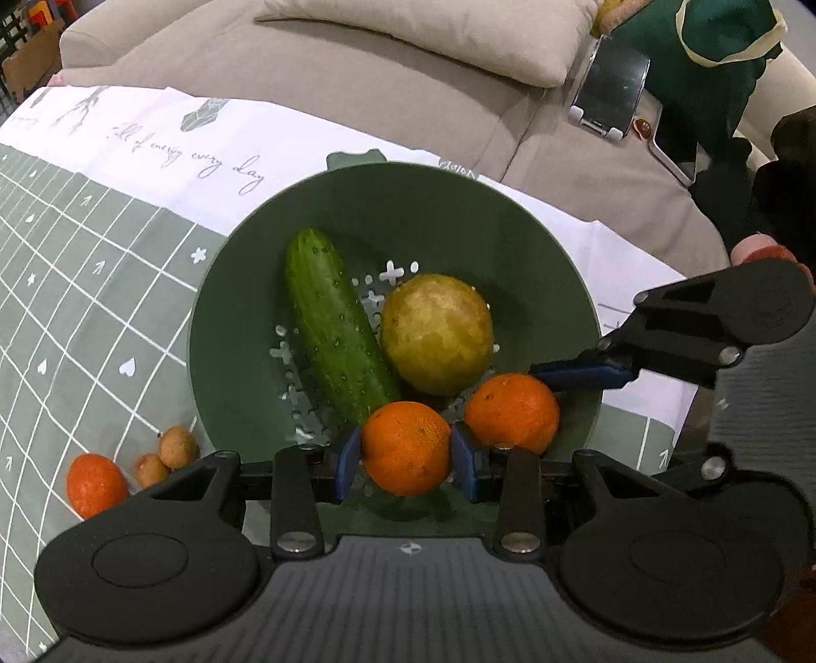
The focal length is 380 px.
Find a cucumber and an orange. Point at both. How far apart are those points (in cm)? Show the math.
Cucumber: pixel (332, 325), depth ~ 18.4 cm
Orange: pixel (405, 445), depth ~ 14.2 cm
Difference across the image ~ 6.0 cm
Depth difference = 18.4 - 14.2 = 4.2 cm
Straight-line distance = sqrt(difference across the image**2 + depth difference**2) = sqrt(6.0**2 + 4.2**2) = 7.3 cm
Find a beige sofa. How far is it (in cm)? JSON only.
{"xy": [357, 77], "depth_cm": 33.7}
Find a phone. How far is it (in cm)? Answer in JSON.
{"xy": [608, 97], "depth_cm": 32.4}
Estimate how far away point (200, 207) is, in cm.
26.2
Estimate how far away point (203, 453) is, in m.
0.201
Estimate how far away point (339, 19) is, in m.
0.344
